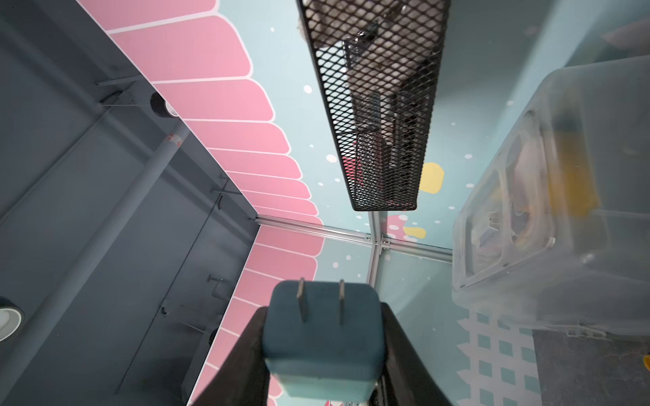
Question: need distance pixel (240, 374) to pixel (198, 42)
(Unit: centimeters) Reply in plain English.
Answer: A straight line from pixel (240, 374) to pixel (198, 42) would be 50.1 cm long.

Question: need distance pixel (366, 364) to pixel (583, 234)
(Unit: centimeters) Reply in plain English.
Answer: A straight line from pixel (366, 364) to pixel (583, 234) would be 21.4 cm long.

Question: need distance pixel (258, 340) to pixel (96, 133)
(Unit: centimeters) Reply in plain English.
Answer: A straight line from pixel (258, 340) to pixel (96, 133) would be 282.4 cm long.

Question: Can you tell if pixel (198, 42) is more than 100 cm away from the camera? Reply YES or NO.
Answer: NO

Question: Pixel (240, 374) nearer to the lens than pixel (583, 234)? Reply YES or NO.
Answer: YES

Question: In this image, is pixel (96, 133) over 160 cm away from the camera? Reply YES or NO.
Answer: YES

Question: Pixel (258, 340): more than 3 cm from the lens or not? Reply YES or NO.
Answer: YES

